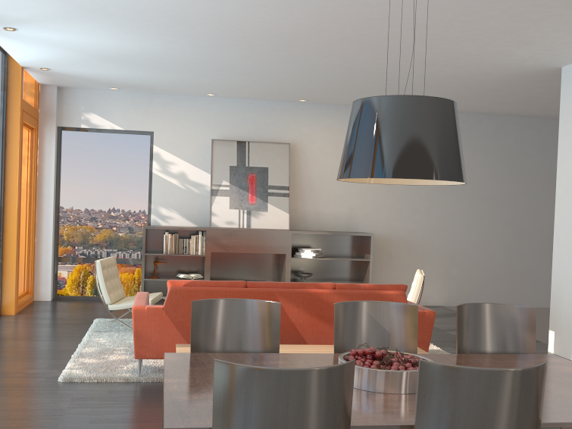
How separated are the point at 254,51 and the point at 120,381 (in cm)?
373

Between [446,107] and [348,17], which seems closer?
[446,107]

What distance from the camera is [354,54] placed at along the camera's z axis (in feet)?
23.7

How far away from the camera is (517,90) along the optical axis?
8.93 m

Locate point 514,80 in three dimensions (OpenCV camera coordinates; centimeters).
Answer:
(278, -163, 831)

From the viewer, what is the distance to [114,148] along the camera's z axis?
10.1m

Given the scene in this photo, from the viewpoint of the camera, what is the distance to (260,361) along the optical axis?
327 centimetres

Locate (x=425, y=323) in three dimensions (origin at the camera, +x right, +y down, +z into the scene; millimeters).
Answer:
(1211, 946, 5853)

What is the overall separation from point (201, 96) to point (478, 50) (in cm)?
469

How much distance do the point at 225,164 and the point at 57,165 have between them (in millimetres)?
2485

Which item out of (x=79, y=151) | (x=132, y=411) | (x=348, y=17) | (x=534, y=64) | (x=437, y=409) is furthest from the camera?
(x=79, y=151)

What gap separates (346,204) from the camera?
10683 millimetres

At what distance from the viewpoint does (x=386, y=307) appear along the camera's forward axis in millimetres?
3775

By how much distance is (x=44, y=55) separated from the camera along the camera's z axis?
7.78m

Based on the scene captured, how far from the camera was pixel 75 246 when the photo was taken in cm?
1002

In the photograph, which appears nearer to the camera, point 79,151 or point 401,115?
point 401,115

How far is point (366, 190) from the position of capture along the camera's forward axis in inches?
423

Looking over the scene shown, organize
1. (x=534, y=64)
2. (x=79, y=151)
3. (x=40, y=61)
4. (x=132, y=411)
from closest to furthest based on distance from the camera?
(x=132, y=411)
(x=534, y=64)
(x=40, y=61)
(x=79, y=151)

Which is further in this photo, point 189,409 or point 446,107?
point 446,107

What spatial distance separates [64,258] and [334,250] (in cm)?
410

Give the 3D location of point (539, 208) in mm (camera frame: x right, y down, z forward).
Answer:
(4215, -105, 11268)

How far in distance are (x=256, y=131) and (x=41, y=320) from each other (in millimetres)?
4268

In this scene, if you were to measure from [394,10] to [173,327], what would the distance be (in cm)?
319
